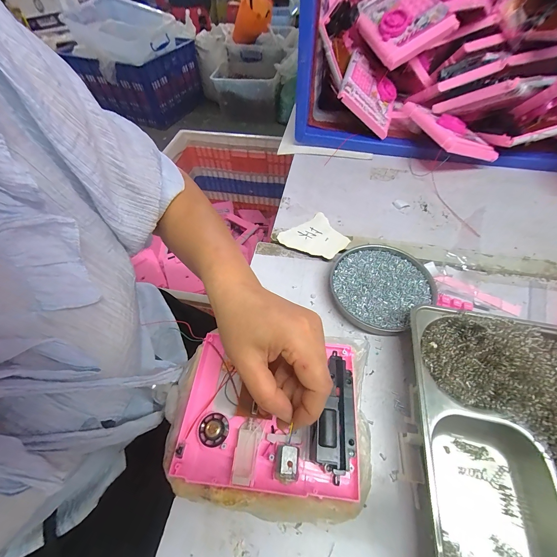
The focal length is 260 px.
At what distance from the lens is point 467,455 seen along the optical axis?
10.13 inches

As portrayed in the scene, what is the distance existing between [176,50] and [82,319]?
98.27 inches

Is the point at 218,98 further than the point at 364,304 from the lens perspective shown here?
Yes

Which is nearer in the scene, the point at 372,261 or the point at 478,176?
the point at 372,261

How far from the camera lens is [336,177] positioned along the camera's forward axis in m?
0.52

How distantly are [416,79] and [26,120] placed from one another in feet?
2.37

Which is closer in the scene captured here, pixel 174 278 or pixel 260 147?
pixel 174 278

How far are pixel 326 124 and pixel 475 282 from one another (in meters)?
0.45

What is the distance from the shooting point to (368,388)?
0.996 feet

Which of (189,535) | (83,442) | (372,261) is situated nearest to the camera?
(83,442)

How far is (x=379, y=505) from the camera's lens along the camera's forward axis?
244 millimetres

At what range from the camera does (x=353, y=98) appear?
497 mm

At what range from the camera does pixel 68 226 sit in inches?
7.74

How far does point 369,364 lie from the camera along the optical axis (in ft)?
1.04

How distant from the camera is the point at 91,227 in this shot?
230mm

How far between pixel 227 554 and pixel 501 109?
2.570ft

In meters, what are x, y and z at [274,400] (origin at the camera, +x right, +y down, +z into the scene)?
(-0.003, 0.091, 0.195)

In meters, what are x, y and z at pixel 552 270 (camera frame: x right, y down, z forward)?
(0.400, -0.012, 0.380)

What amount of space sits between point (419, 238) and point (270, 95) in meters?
1.80

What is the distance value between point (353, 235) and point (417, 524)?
1.146 ft

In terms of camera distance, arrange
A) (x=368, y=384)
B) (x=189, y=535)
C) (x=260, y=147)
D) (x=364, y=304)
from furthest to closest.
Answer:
1. (x=260, y=147)
2. (x=364, y=304)
3. (x=368, y=384)
4. (x=189, y=535)

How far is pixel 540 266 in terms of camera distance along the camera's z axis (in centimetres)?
38.6

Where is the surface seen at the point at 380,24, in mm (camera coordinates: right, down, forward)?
(188, -467, 480)
